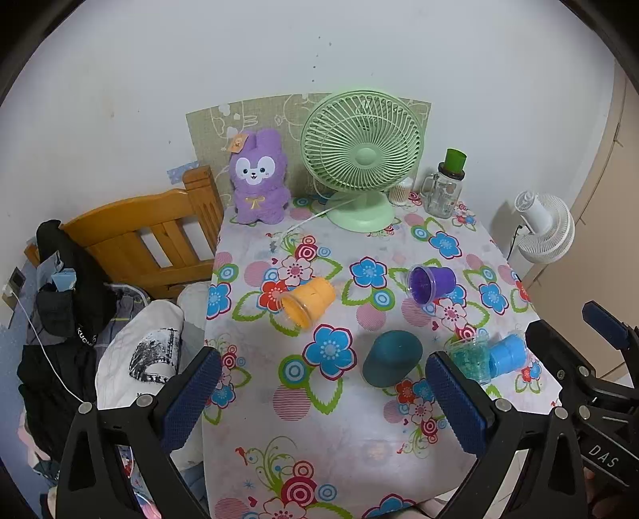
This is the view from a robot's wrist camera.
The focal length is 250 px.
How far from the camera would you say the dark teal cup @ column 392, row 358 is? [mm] 272 millimetres
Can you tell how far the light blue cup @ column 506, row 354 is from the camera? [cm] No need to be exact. 31 centimetres
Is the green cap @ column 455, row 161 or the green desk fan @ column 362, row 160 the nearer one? the green desk fan
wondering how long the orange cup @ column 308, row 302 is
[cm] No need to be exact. 9 centimetres
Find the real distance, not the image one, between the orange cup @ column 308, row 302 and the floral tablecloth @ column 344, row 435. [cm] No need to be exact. 21 centimetres
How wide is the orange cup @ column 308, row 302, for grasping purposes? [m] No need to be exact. 0.06 metres
